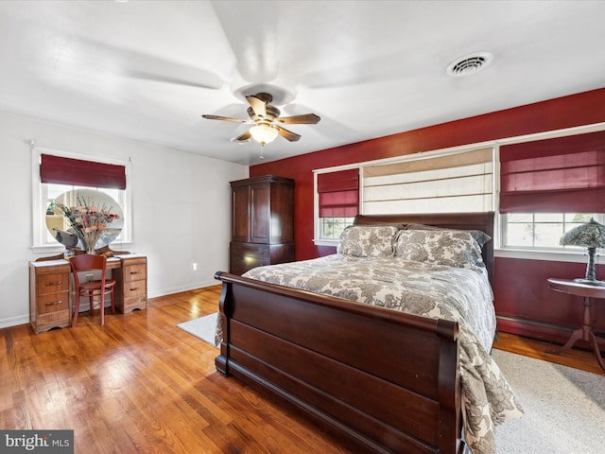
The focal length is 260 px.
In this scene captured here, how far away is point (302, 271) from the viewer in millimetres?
2047

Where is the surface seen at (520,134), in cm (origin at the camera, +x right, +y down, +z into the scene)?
(238, -101, 286)

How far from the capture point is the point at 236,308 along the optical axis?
7.04ft

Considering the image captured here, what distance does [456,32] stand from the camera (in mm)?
1727

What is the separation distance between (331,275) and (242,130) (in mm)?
2618

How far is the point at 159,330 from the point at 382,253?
107 inches

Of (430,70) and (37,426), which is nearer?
(37,426)

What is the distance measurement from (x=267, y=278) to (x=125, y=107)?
2520mm

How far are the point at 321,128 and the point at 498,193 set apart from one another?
2.25m

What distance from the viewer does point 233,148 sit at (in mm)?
4473

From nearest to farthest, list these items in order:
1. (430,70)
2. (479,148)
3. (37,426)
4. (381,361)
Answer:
(381,361)
(37,426)
(430,70)
(479,148)

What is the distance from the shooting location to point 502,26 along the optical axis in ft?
5.47

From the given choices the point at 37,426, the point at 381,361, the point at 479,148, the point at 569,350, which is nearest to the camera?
the point at 381,361

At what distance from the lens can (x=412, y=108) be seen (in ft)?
9.50

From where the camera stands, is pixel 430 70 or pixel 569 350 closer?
pixel 430 70

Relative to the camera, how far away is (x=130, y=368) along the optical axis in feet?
7.37

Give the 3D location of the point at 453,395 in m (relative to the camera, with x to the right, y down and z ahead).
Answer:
(0.63, 0.70, 1.09)

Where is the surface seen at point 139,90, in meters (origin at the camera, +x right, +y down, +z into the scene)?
(-1.55, -1.30, 2.49)

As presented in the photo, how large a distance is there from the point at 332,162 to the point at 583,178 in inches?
118

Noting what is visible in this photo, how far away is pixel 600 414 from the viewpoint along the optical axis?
5.56 ft

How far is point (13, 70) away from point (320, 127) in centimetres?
293

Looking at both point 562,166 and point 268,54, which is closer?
point 268,54

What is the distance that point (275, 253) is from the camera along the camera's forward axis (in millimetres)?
4633
